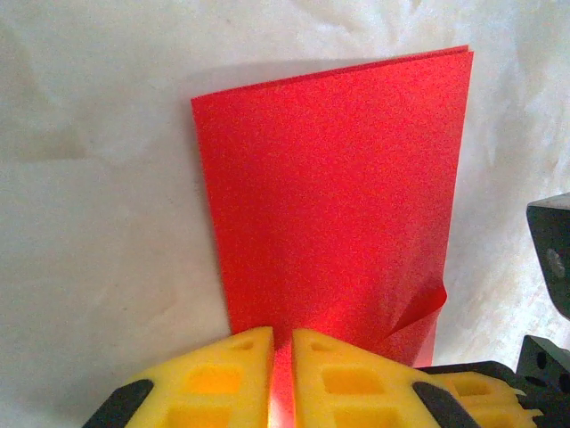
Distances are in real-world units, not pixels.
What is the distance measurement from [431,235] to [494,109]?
0.180 ft

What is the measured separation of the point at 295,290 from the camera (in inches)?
3.66

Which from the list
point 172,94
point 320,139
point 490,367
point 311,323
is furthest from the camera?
point 490,367

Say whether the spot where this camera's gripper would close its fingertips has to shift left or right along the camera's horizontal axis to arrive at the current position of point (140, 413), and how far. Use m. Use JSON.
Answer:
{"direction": "left", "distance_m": 0.023}

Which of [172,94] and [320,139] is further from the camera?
[320,139]

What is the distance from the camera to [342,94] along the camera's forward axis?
8.1 cm

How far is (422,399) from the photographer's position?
58mm

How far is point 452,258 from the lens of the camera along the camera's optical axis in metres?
0.15

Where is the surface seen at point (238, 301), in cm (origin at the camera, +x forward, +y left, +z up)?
(8.2, 1.0, -2.0)

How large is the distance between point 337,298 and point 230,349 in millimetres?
41

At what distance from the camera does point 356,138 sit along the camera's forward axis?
8.9cm

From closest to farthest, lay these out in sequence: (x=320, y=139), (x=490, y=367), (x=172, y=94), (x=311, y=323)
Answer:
(x=172, y=94) → (x=320, y=139) → (x=311, y=323) → (x=490, y=367)

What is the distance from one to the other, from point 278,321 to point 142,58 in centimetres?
6.8

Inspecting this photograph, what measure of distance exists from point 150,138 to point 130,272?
2.5 centimetres

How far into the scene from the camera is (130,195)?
6.1 cm

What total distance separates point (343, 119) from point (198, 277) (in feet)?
0.16

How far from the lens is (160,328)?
0.239ft

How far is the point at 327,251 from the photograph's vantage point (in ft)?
0.31

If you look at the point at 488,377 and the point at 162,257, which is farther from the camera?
the point at 488,377

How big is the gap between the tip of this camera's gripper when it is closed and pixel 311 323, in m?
0.01

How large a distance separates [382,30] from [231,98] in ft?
0.15

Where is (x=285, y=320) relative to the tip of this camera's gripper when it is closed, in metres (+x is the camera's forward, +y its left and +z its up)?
(0.000, -0.001, 0.007)

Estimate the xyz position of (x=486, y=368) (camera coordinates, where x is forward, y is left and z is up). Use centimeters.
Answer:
(12.5, -7.5, -5.5)

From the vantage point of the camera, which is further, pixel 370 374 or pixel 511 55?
pixel 511 55

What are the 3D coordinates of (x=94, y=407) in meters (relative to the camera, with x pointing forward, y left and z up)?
(0.069, 0.037, -0.038)

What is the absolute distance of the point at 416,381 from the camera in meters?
0.06

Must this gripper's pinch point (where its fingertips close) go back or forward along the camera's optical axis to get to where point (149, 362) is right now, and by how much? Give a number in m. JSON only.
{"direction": "back", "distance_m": 0.020}
